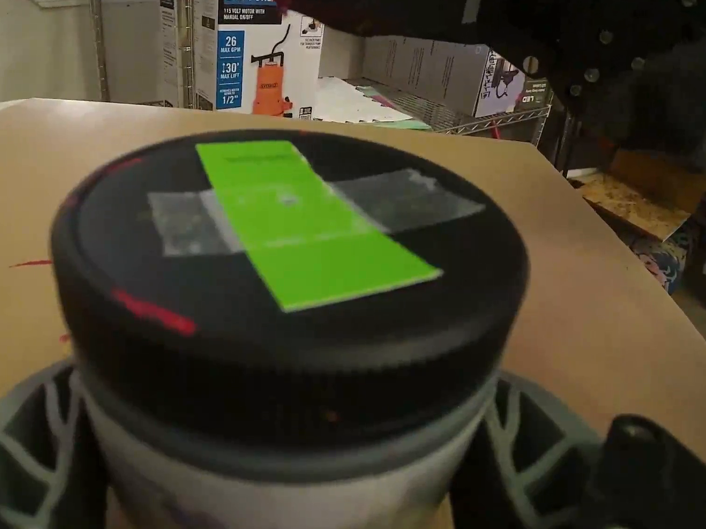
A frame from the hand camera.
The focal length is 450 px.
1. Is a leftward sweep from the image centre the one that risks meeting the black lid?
Yes
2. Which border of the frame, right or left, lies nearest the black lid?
Left
